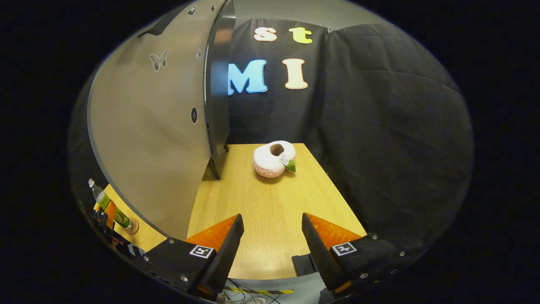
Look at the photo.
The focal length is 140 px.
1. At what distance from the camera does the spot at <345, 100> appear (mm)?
about 703mm
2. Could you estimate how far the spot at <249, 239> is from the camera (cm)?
about 27.7cm
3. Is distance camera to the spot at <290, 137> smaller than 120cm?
yes
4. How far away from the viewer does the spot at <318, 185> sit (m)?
about 0.473m
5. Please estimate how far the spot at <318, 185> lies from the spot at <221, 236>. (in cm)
about 44.7cm
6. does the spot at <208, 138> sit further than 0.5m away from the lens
no
